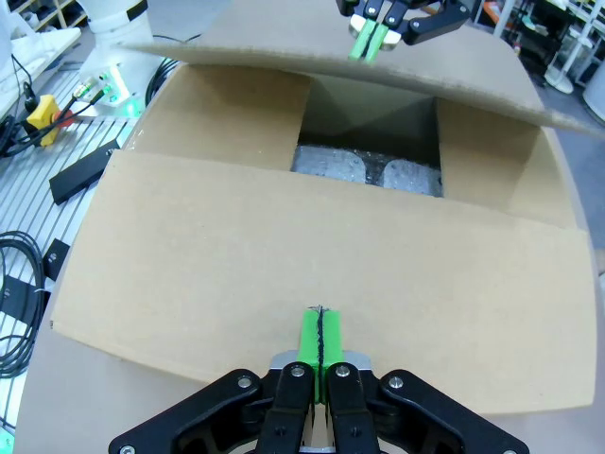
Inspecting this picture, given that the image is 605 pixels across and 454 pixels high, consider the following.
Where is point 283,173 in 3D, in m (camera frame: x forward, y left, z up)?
(0.200, 0.012, 0.036)

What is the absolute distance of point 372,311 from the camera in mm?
168

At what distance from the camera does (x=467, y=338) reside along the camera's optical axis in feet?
0.516

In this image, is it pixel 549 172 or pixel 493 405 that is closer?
pixel 493 405

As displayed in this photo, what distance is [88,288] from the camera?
0.164 meters

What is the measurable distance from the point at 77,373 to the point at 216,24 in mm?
553

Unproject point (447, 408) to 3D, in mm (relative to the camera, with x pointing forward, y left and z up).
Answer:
(82, -40, -49)

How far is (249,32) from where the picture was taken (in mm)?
483

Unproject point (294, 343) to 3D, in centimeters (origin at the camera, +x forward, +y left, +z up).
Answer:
(16.0, 0.4, -5.3)

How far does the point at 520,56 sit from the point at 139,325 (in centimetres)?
285.8

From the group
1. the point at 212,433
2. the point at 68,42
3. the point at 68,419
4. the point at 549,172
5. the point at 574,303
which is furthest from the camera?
the point at 68,42

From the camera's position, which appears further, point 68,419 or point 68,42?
point 68,42

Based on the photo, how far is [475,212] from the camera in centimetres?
19.6

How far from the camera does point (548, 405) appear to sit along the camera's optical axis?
0.471 ft

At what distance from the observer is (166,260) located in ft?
0.570

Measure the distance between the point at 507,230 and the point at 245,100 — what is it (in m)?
0.210

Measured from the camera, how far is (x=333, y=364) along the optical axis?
105 millimetres

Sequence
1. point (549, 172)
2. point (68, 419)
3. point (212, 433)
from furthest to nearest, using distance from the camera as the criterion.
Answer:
point (549, 172)
point (68, 419)
point (212, 433)

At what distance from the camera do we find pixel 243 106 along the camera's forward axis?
248mm

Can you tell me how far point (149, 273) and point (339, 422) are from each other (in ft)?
0.435

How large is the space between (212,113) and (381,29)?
14.0cm

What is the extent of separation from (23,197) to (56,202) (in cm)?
11.0

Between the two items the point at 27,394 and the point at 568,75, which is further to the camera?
the point at 568,75
